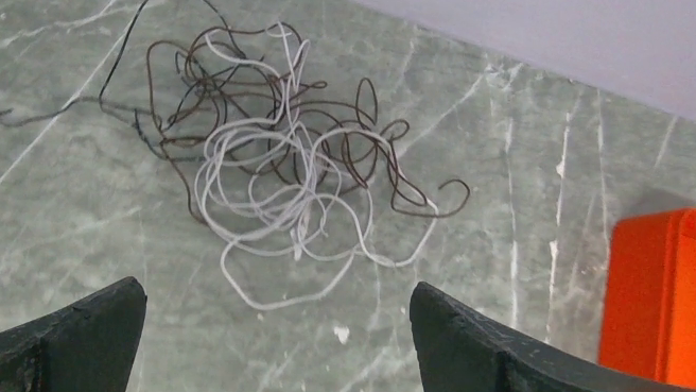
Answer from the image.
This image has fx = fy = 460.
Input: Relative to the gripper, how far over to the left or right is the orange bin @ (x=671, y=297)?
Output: right by 29.4 centimeters
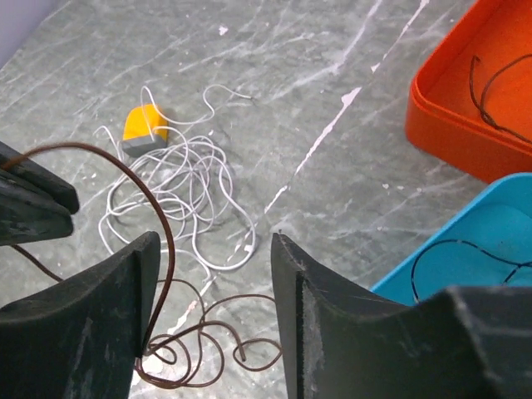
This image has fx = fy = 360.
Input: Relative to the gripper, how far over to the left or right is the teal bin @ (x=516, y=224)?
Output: right by 20.2 centimeters
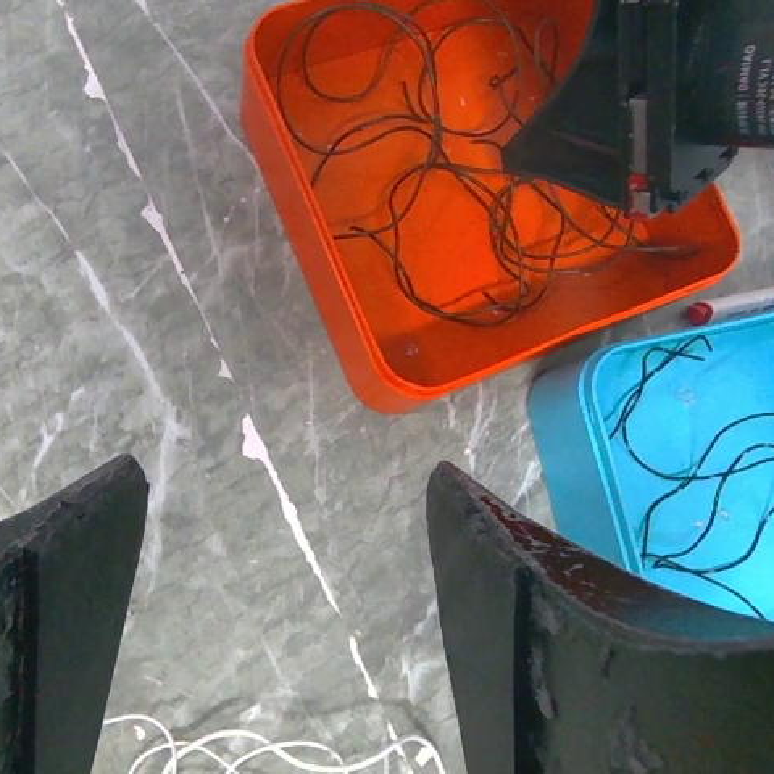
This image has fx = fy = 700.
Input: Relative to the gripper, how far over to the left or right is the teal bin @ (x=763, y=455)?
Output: right by 24.1 centimeters
